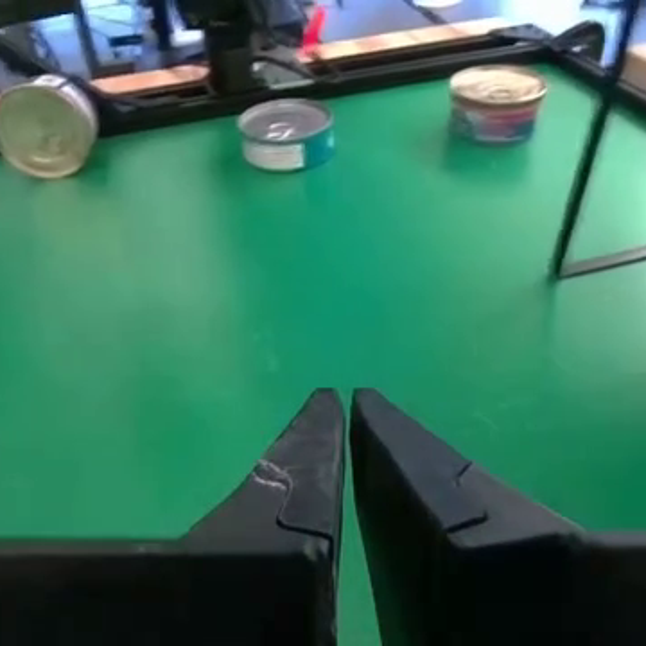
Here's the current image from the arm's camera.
Which side of the tin at [496, 90] would you tap to send it toward the middle of the picture, right or left? Right
Would the tin at [496, 90] get closer to the centre if the camera's view shifted left? No
